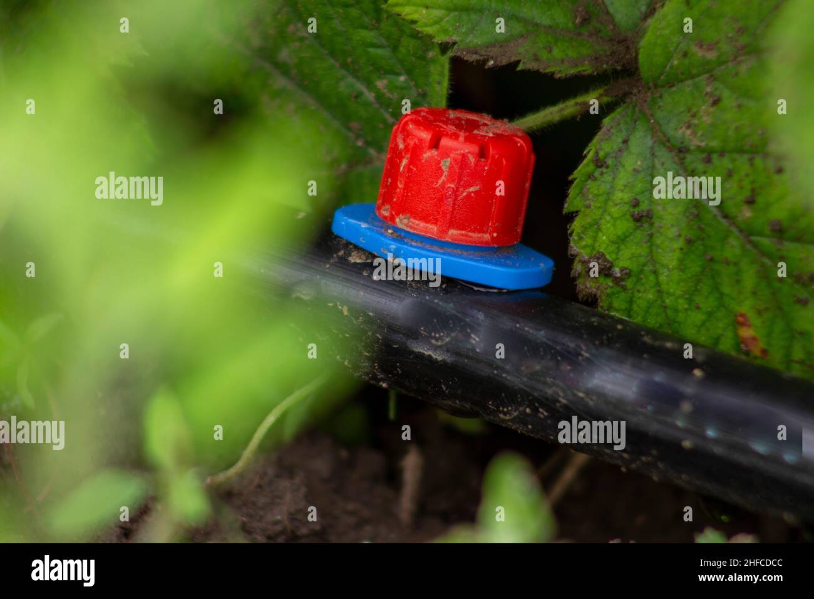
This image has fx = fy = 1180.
open gripper how much for the red nozzle cap in m? Return JSON.
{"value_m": 0.014}
Give the true size of the blue washer along its longest axis. Answer in m. Return JSON.
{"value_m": 0.022}
Camera-to-blue washer range in m? Return JSON.
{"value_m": 0.116}
